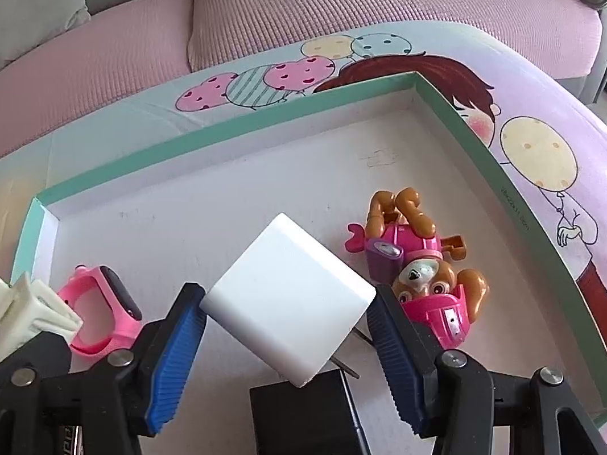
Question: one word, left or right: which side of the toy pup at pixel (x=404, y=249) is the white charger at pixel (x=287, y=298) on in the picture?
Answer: left

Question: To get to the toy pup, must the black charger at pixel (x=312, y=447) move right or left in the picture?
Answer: right

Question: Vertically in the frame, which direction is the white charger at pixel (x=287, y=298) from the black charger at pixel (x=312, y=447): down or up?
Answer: up

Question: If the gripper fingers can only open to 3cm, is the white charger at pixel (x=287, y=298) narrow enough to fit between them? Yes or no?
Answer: no

